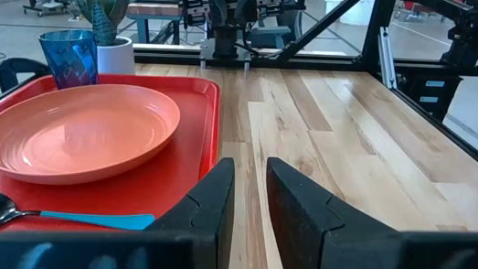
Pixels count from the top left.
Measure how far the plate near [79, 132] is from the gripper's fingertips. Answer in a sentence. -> The plate near [79, 132] is 40.3 cm away.
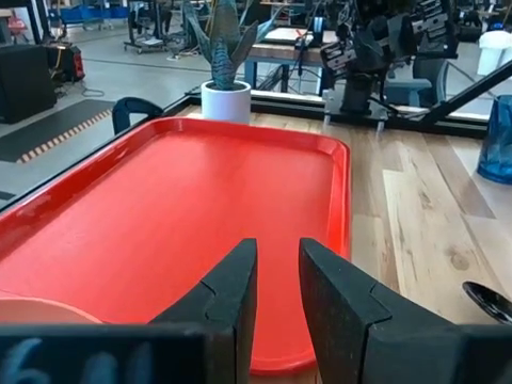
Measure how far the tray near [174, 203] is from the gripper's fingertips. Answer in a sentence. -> The tray near [174, 203] is 33.9 cm away.
